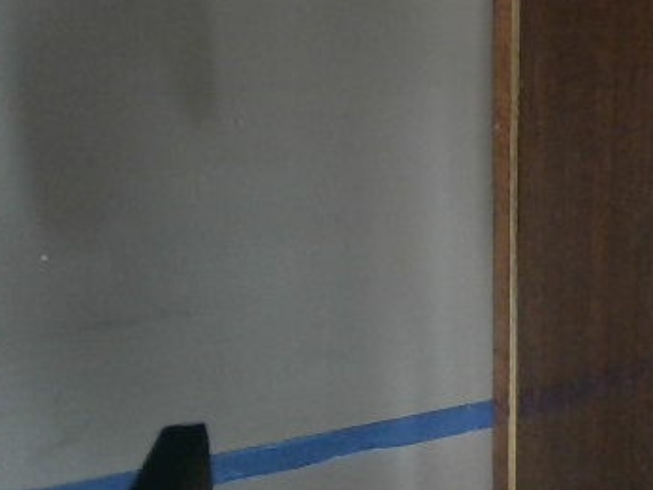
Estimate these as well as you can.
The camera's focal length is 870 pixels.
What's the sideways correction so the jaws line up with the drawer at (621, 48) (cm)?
It's 3.8 centimeters right.
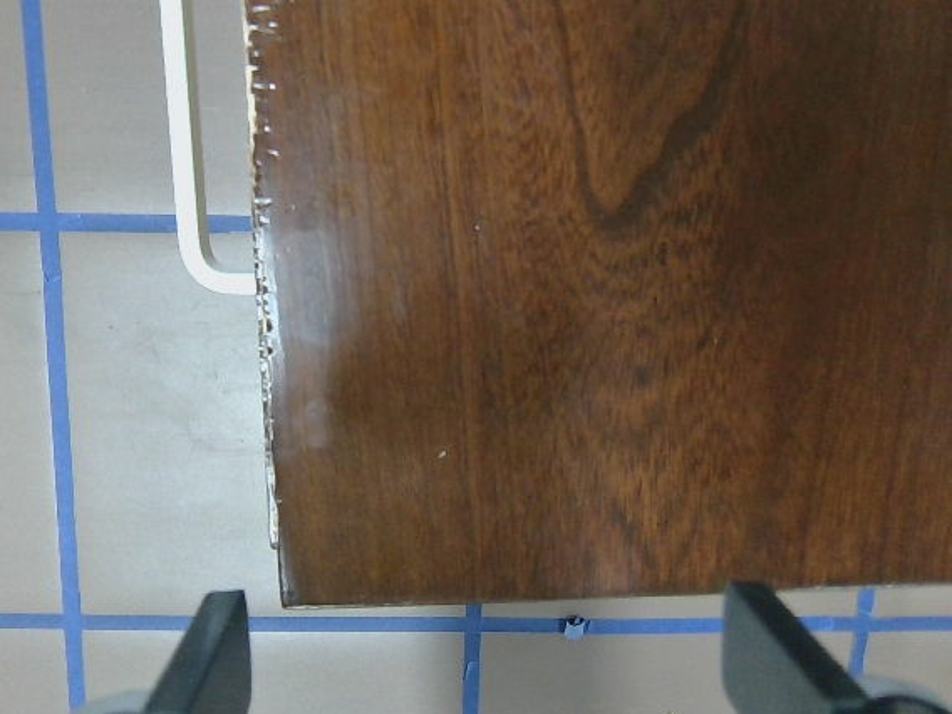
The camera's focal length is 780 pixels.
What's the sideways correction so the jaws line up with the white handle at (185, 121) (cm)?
It's 9.6 centimeters left.
